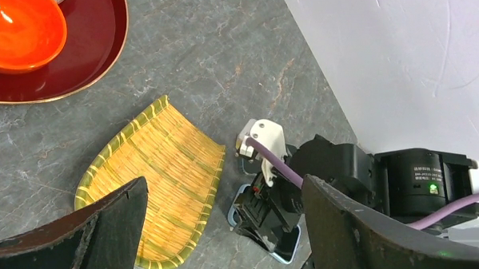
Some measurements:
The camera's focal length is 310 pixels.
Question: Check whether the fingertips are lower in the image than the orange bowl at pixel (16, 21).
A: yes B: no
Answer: A

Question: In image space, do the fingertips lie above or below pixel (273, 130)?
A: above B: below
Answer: B

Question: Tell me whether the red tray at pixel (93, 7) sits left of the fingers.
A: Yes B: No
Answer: A

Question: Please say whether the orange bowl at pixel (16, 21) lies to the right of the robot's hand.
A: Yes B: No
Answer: B

